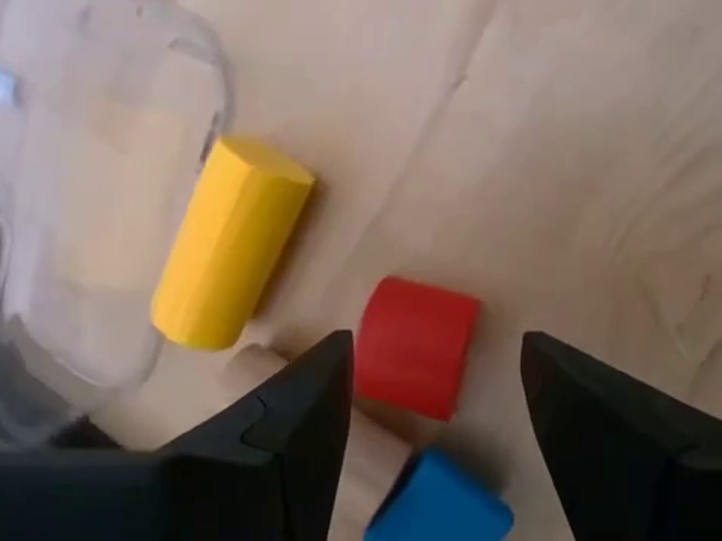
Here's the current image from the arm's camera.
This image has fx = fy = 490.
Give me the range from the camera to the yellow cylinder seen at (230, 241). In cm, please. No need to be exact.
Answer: 13 cm
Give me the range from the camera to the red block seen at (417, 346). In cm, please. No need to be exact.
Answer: 13 cm
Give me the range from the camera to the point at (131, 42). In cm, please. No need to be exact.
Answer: 17 cm
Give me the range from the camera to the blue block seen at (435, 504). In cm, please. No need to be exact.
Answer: 14 cm
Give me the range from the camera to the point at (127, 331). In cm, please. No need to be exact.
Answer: 19 cm
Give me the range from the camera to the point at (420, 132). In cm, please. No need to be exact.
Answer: 14 cm
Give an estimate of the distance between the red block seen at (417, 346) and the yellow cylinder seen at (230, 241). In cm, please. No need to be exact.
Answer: 6 cm
